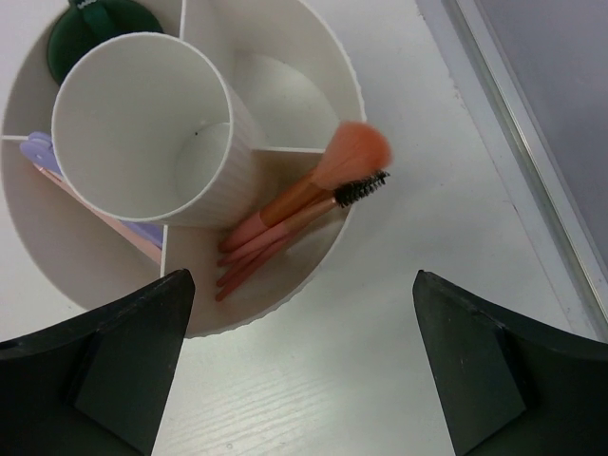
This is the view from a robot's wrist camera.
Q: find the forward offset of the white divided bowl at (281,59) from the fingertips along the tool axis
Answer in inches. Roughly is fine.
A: Looks like 5in.
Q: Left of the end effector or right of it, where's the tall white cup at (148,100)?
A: Left, no doubt.
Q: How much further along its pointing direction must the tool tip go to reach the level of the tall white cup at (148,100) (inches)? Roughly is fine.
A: 2in ahead.
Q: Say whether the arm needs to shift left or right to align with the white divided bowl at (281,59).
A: The answer is left.
